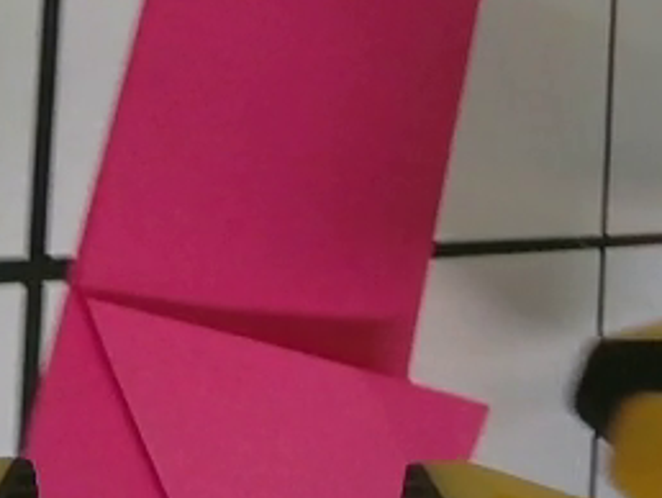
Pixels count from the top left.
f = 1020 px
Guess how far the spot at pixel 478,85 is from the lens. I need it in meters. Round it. Estimated at 0.25 meters.
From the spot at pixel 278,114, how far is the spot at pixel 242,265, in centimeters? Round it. I'd say 3 centimeters.
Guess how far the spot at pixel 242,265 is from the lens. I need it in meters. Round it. Estimated at 0.19 meters.
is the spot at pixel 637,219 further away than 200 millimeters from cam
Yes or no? yes
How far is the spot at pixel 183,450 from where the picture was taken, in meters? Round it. I'd estimate 0.18 meters.
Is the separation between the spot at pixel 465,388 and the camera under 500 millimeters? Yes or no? yes
